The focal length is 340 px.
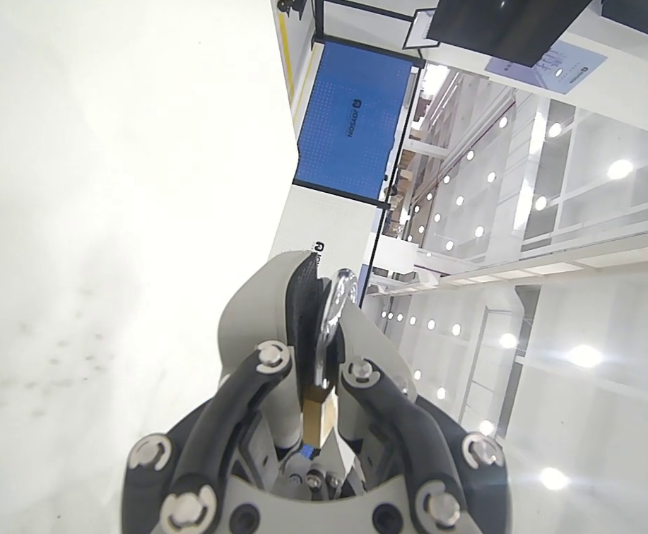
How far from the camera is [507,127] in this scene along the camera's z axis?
5.218 metres

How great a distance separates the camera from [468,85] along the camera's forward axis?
18.086 ft

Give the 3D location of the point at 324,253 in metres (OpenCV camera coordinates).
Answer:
(0.001, -0.123, 3.064)

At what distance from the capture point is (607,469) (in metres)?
3.469

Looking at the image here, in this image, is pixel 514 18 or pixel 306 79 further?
pixel 306 79

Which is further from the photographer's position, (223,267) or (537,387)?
(537,387)

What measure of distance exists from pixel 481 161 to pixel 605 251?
8.740 feet

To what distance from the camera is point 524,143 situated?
4.839m

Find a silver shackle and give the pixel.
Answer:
(331, 311)

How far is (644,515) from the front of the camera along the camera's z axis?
3.033m

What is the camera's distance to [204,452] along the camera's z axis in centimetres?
6.7

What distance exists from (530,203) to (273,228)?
204.17 inches

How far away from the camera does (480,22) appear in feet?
7.274

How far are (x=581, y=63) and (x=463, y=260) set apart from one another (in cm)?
358.0

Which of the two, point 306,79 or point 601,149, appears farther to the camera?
point 601,149

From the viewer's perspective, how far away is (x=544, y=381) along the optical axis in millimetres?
4379

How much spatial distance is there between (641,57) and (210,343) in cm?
357.6

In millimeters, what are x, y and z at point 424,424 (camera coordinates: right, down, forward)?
(23, 36, 74)
